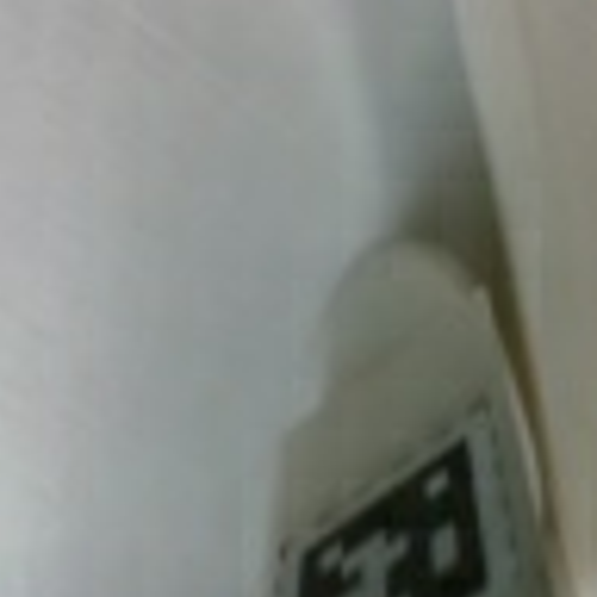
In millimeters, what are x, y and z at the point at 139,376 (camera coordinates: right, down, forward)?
(-25, 7, 160)

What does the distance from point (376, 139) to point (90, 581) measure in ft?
0.207

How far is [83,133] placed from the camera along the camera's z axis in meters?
0.154

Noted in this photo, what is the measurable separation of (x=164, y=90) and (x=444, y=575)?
7.6cm

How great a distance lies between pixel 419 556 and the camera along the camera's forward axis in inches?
3.82

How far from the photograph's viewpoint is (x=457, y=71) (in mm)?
149

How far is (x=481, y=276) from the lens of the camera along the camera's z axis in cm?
15.4

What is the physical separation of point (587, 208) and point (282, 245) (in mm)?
50

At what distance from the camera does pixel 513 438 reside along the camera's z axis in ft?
0.334

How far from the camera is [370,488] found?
0.112 meters

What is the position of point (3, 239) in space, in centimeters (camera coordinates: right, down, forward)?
(-4.5, -0.5, 15.7)

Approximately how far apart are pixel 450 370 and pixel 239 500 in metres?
0.053

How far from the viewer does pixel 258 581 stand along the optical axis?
0.165m

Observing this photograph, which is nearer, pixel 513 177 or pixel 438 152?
pixel 513 177

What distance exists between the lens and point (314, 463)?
12.4 centimetres

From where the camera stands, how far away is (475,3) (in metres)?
0.123

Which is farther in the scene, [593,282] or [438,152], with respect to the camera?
[438,152]

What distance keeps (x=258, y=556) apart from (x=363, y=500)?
0.057 meters

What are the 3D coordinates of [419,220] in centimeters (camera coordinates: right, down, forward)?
(1.9, -0.7, 15.3)

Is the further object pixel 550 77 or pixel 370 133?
pixel 370 133
